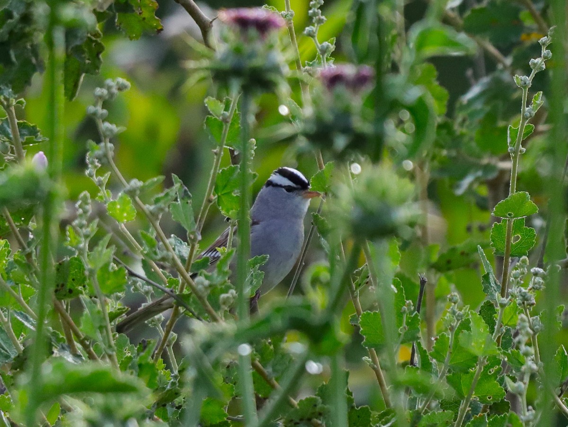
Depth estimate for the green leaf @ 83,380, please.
63.3 centimeters
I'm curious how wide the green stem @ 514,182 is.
0.4 centimeters
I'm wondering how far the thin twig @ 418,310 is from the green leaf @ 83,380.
31.5 centimeters
